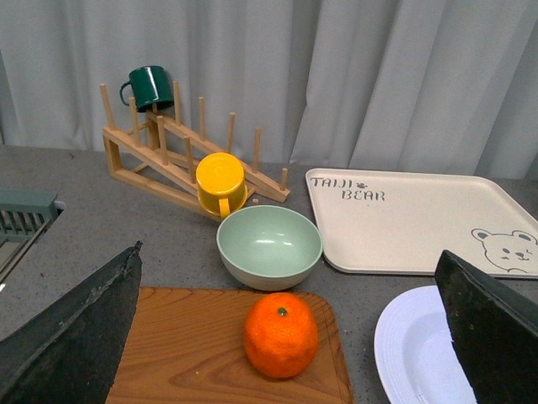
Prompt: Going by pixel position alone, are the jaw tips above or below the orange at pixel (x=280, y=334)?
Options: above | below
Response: above

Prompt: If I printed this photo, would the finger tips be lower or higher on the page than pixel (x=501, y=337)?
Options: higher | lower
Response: higher

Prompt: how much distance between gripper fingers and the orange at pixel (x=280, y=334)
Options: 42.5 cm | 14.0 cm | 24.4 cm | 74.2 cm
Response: 24.4 cm

